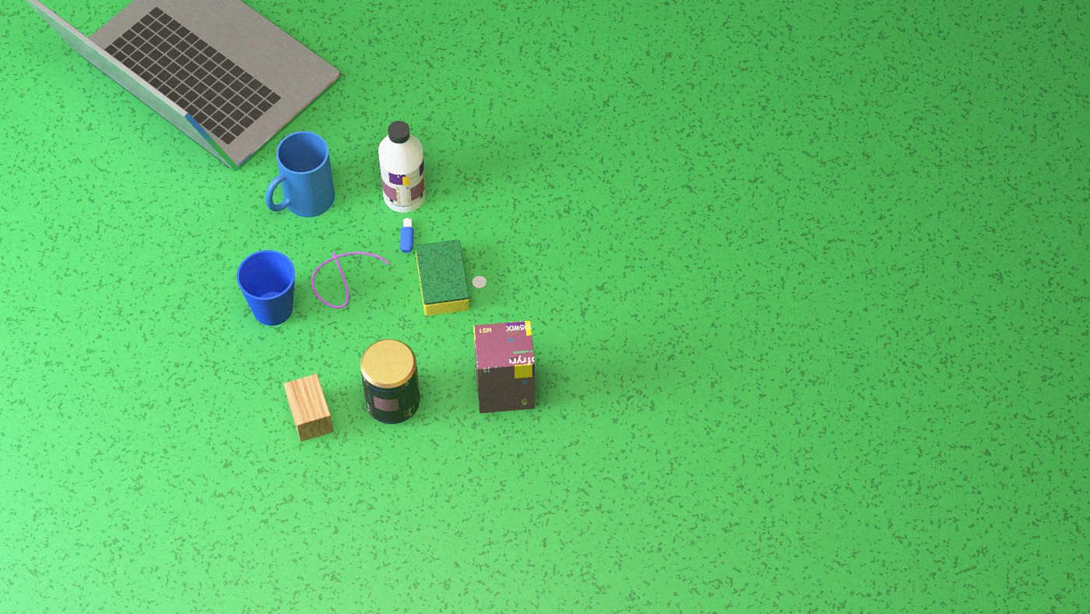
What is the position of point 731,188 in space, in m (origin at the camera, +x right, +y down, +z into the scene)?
(0.270, -0.172, 2.970)

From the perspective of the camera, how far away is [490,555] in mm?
2672

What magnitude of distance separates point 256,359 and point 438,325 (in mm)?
255

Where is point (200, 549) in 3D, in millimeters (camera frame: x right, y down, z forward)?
(-449, 316, 2674)

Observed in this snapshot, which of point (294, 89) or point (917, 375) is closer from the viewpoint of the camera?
point (917, 375)

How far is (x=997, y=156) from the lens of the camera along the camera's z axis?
9.850 ft

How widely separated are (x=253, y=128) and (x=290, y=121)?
5.6 cm

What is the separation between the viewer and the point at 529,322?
8.883 ft

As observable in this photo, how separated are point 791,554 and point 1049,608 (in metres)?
0.336

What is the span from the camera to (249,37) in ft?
10.138

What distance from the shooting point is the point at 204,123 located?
118.37 inches

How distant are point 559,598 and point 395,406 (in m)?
0.336

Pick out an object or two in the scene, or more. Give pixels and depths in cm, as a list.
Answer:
- block [308,407]: 272.6 cm

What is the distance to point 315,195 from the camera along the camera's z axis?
2.898 meters

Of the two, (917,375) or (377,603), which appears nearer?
(377,603)

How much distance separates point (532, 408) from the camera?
278.2 centimetres

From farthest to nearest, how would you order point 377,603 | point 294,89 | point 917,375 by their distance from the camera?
1. point 294,89
2. point 917,375
3. point 377,603

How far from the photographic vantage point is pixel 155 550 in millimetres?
2673
